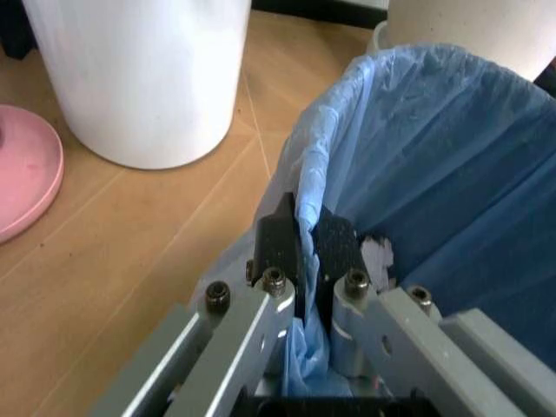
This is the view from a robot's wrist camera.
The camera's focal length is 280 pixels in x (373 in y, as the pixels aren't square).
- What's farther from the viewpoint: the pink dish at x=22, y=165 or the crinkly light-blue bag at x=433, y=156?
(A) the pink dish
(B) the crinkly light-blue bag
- (A)
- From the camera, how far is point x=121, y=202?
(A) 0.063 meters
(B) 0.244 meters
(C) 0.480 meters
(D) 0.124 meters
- (C)
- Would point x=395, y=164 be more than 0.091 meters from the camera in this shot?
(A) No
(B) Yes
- (B)
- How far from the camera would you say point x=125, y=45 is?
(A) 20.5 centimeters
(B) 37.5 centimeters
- (B)
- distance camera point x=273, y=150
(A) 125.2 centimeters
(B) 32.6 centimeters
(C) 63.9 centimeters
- (C)
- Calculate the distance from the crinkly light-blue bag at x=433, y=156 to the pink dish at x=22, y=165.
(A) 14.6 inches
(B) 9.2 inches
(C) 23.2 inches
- (C)
